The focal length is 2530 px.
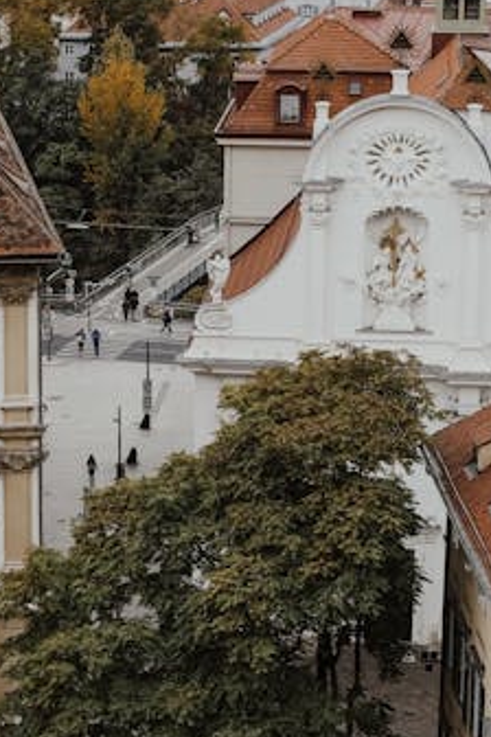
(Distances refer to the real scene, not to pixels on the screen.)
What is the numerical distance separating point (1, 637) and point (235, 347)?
1355 centimetres

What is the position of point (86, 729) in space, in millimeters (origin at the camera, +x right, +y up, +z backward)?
(-2706, -6140, -42860)

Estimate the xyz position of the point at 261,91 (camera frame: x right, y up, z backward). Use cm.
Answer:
(49, 835, -7642)

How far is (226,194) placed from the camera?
250ft

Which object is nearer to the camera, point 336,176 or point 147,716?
point 147,716

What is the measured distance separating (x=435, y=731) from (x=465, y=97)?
1868cm

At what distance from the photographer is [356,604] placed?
4232 cm

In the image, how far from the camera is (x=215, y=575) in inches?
1678

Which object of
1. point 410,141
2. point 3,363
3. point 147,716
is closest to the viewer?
point 147,716

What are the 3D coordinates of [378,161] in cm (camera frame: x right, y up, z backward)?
(319, 497, -6099)

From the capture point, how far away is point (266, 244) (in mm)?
66457

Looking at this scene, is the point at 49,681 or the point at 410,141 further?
the point at 410,141

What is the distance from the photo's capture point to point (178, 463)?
150 feet

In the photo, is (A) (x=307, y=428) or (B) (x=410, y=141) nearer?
(A) (x=307, y=428)

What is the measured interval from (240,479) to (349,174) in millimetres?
18511

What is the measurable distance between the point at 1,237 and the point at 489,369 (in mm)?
16775

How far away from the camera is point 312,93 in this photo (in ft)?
250

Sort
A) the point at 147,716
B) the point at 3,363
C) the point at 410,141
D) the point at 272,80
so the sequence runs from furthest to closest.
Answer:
the point at 272,80 → the point at 410,141 → the point at 3,363 → the point at 147,716

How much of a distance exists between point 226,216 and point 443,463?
30657mm

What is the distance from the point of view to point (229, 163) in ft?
248

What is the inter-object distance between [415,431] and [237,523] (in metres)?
3.84

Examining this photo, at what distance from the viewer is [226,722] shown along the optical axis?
42.4m

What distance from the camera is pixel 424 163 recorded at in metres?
61.0
